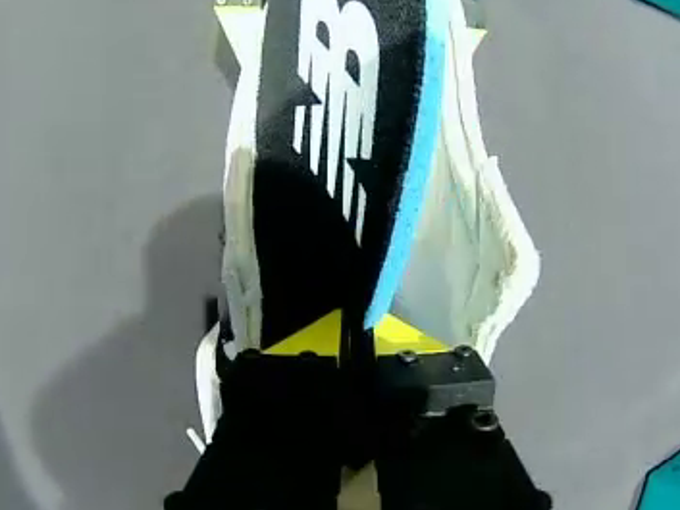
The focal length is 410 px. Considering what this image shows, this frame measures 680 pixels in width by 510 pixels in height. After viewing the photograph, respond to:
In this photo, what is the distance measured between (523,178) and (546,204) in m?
0.022

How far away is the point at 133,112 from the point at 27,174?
7.5 cm

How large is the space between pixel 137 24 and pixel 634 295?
0.358 m

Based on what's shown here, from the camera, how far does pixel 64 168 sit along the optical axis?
17.9cm

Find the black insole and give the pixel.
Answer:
(338, 89)

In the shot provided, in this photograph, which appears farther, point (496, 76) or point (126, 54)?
point (496, 76)

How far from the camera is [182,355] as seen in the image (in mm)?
191

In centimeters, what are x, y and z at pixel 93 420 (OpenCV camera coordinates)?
(-13.3, 9.9, 18.3)

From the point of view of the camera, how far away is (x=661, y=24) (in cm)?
23.6

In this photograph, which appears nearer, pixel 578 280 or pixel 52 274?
pixel 52 274

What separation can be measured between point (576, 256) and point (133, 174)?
25.3 cm

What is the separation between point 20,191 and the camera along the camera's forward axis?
0.574 feet

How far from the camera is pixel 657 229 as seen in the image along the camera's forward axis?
0.231 metres

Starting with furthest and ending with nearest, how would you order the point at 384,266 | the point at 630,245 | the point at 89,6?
1. the point at 630,245
2. the point at 89,6
3. the point at 384,266

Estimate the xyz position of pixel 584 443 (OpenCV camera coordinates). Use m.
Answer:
(0.162, 0.142, 0.225)

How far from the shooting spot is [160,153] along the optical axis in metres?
0.187

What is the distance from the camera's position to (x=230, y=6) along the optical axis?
0.138m

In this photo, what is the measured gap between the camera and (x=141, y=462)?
0.615 ft
